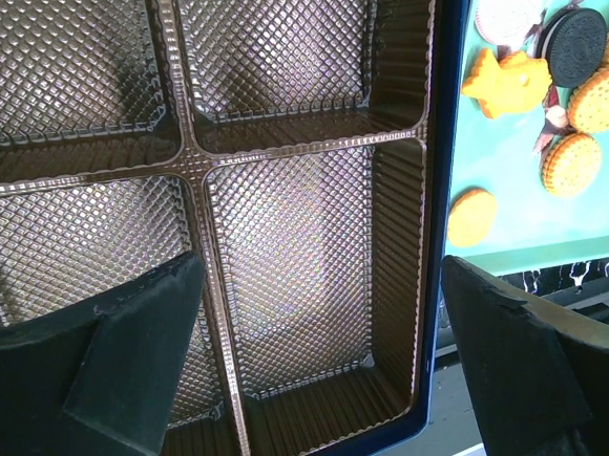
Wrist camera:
### Is the black cookie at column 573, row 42 to the right of the parallel jaws?
A: No
B: Yes
B: Yes

### To put the mint-green tray at column 541, row 230 at the black cookie, which way in the frame must it move? Choose up or down.
A: up
B: down
A: up

### Quick one: left or right to back the gripper off from the mint-green tray at column 541, row 230?
A: left
B: right
A: left

